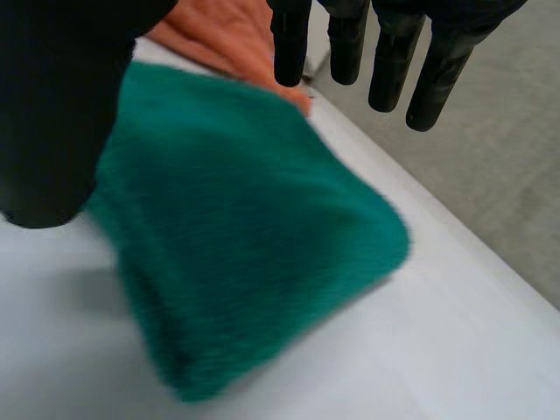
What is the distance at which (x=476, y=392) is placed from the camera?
22.4 centimetres

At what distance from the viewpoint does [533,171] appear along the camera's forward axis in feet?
1.974

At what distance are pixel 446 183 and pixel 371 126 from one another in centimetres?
22.7

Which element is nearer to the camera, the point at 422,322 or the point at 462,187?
the point at 422,322

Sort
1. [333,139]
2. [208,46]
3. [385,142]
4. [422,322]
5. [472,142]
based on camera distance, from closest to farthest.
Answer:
[422,322]
[208,46]
[333,139]
[472,142]
[385,142]

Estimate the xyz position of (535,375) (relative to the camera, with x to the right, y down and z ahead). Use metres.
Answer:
(0.225, 0.147, 0.297)

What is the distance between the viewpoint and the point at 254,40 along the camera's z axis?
20.50 inches

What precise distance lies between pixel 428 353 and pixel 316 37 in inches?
32.41

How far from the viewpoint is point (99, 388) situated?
112mm

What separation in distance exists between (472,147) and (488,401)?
0.565 meters

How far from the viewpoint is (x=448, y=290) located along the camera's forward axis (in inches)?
13.19

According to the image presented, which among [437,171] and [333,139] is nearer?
[333,139]

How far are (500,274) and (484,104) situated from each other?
338 millimetres

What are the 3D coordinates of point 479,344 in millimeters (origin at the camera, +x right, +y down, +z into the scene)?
(167, 113, 282)

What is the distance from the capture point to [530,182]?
603 mm

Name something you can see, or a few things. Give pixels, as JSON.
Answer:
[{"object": "towel", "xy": [246, 236]}]

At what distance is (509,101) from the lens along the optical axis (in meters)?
0.632

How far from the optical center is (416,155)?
74.7cm
